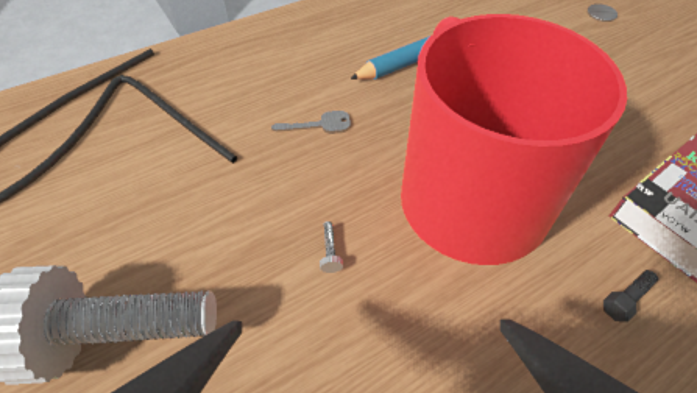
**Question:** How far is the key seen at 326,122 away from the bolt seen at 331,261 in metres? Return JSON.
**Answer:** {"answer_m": 0.109}

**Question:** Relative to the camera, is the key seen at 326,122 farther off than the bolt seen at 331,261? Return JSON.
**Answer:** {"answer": true}

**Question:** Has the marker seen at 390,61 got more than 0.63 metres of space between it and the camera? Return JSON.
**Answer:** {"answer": false}

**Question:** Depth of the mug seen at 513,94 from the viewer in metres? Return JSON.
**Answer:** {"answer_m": 0.251}

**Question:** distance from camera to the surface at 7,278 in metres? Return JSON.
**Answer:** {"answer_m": 0.191}

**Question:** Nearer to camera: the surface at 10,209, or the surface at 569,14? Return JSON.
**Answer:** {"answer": "surface at 10,209"}

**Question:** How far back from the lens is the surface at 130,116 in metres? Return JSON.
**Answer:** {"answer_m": 0.312}

